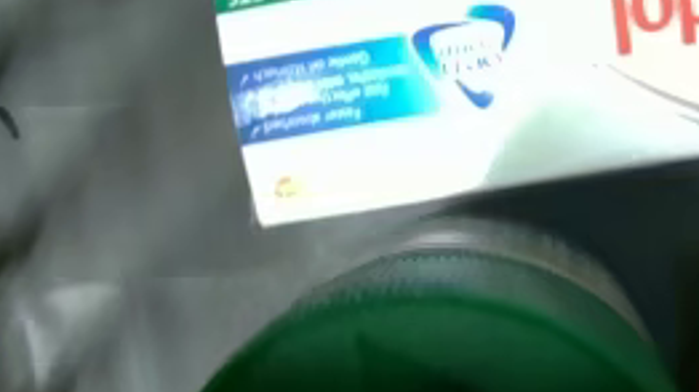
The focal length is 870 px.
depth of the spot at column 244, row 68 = 6.1 in.
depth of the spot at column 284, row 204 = 6.2 in.
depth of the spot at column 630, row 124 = 5.6 in.
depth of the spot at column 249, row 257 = 7.3 in.
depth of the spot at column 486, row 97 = 5.8 in.
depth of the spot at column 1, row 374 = 7.8 in.
